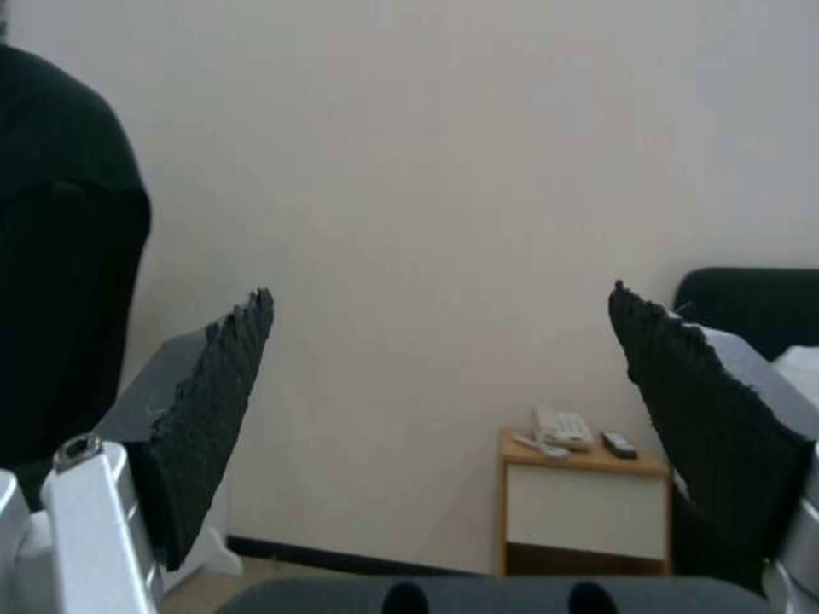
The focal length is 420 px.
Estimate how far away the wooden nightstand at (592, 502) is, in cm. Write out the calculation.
Physical size ≈ 39.9 cm
Edges: (498, 502), (670, 502)
Size in the image = 670 - 498 = 172 px
Depth = focal length × physical size / size in the image = 420 × 39.9 / 172 = 97.4 cm
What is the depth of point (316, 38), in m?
1.53
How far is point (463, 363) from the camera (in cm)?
142.0
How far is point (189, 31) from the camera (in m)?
1.64
